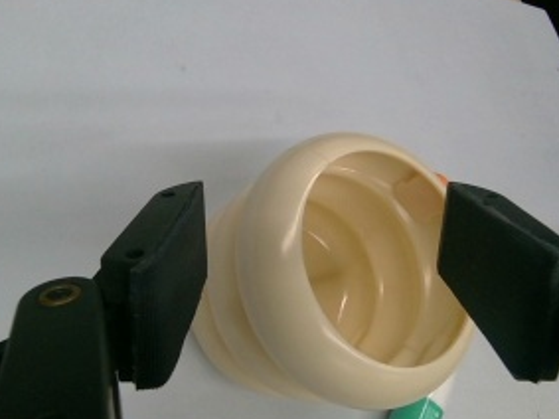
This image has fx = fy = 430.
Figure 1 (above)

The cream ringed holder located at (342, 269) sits 0.23 m from the camera.
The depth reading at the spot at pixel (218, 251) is 0.17 m.
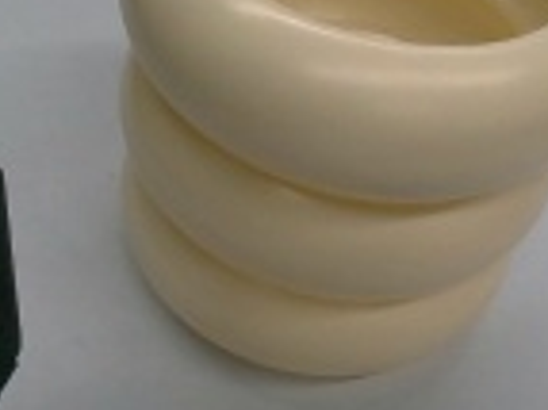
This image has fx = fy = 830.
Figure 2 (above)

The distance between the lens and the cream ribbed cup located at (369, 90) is 0.14 m.
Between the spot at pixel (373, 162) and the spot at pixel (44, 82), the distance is 0.16 m.
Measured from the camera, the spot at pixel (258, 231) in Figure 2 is 0.16 m away.
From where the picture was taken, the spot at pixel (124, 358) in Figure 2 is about 0.21 m away.
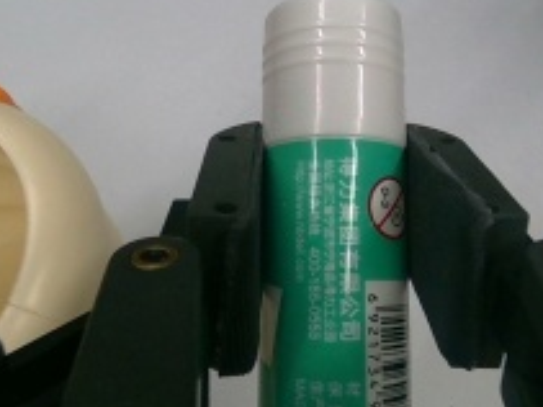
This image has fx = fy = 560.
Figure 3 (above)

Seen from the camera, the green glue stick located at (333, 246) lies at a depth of 0.09 m.
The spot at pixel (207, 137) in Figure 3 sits 0.24 m from the camera.
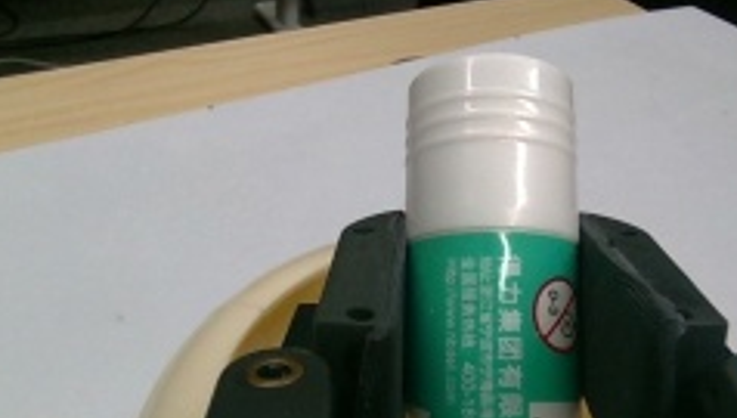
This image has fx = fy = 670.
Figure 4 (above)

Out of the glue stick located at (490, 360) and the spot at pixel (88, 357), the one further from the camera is the spot at pixel (88, 357).
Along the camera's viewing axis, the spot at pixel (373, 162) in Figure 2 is 0.14 m out.
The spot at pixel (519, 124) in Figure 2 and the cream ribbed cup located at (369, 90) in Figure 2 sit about 0.03 m from each other.
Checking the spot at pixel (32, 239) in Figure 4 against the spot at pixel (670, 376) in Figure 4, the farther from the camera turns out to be the spot at pixel (32, 239) in Figure 4.
